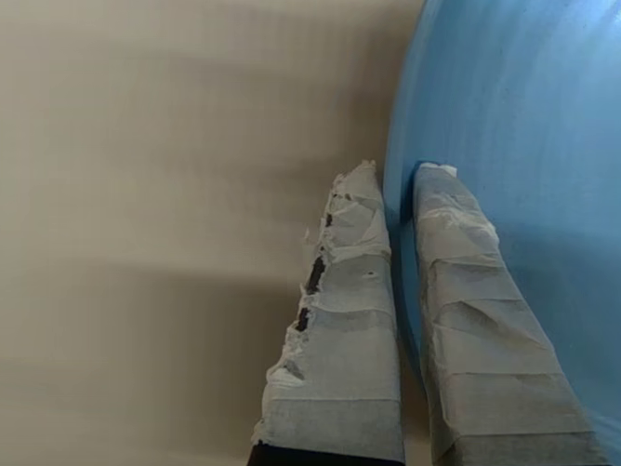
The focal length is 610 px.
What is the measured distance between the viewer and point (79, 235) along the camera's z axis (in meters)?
0.15

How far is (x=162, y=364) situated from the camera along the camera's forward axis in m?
0.16

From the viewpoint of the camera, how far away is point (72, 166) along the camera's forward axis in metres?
0.14

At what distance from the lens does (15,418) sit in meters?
0.17

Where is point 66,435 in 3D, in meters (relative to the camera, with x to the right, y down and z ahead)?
(-0.067, 0.056, 0.171)

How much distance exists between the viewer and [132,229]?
0.487 feet

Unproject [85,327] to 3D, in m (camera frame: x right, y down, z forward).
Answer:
(-0.057, 0.024, 0.158)

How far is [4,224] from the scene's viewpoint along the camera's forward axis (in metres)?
0.15

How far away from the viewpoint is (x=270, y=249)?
148 mm

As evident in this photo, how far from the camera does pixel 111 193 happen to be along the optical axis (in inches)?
5.73

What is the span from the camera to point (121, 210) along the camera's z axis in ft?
0.48

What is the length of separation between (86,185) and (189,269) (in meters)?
0.03

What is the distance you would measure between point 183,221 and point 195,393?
1.89 inches

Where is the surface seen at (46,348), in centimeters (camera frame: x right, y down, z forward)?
(-6.8, 3.0, 16.1)
